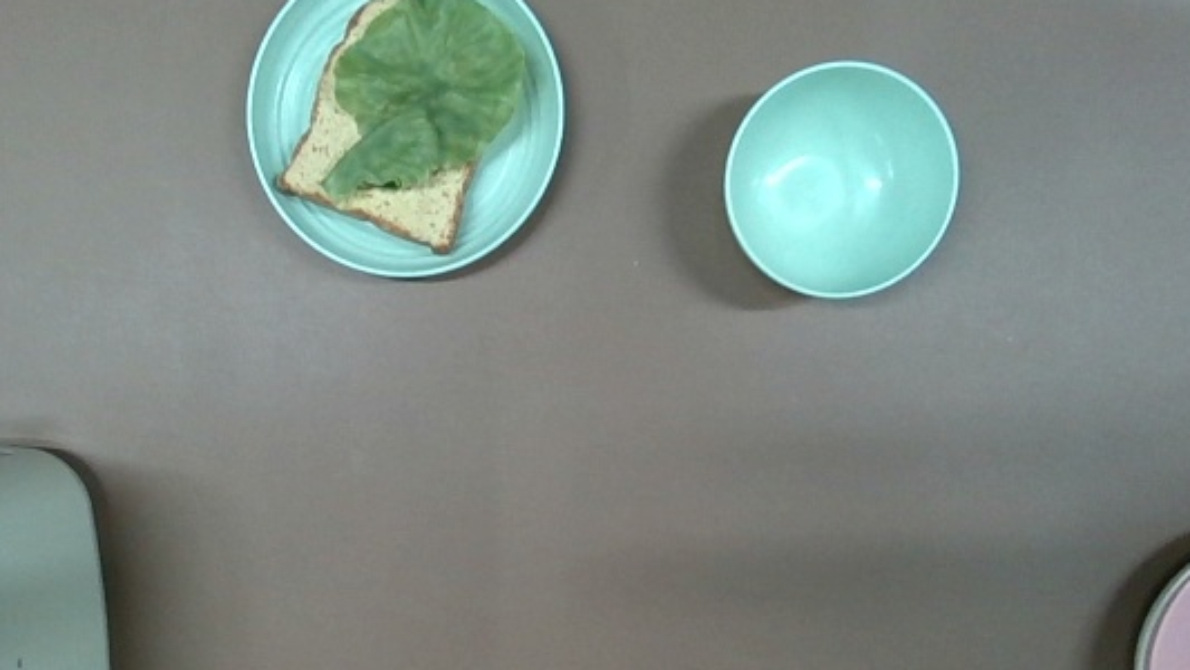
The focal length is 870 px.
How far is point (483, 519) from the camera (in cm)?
58.6
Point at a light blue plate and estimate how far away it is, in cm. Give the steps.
Location: (519, 164)
Endpoints: (246, 113), (563, 113)
Apparent size = 563 - 246 = 317 px
Physical size ≈ 19.9 cm
Depth = focal length * physical size / apparent size = 870 * 19.9 / 317 = 54.6 cm
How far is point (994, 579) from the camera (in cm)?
57.5
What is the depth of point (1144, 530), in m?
0.567
